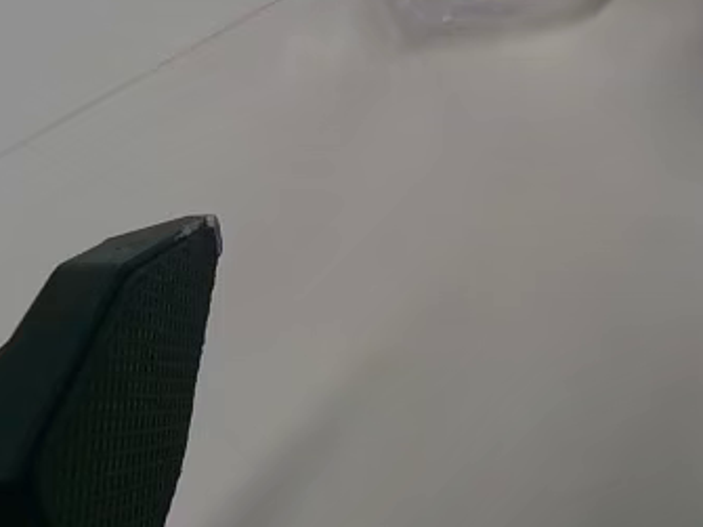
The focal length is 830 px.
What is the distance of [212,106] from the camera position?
277 mm

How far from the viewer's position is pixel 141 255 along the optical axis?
3.29 inches

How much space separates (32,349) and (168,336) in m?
0.018

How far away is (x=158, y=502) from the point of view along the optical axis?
0.084 m

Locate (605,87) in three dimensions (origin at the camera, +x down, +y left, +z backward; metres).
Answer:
(-0.058, -0.084, -0.264)

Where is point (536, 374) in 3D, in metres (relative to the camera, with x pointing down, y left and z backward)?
(0.025, -0.041, -0.184)

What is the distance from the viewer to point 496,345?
19.2 cm

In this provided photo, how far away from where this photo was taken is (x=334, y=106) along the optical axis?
27.0cm

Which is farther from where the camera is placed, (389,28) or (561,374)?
(389,28)

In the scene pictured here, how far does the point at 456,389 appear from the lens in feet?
0.607

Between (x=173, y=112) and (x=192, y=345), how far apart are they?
195 millimetres

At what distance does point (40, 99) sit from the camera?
0.948ft

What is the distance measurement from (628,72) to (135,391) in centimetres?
23.3

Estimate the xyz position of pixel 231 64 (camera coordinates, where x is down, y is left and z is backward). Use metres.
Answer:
(-0.071, 0.042, -0.295)

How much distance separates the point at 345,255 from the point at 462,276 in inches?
1.25

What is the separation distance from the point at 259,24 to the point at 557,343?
0.610ft

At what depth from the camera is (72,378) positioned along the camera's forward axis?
0.222 feet

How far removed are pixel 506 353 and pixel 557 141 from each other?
84 millimetres

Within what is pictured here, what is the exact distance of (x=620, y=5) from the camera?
29.8 centimetres
